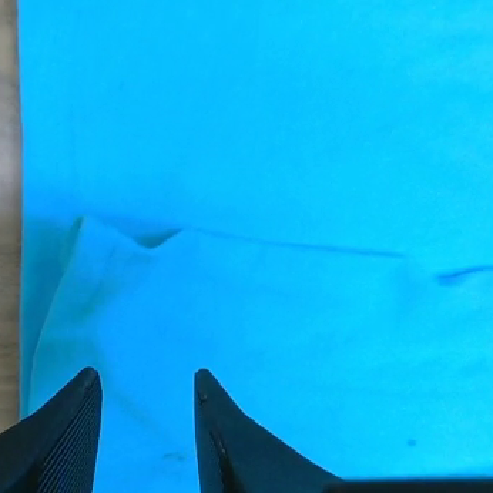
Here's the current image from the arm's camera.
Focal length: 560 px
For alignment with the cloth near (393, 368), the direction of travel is right.
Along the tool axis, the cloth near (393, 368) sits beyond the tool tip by 5.1 cm.
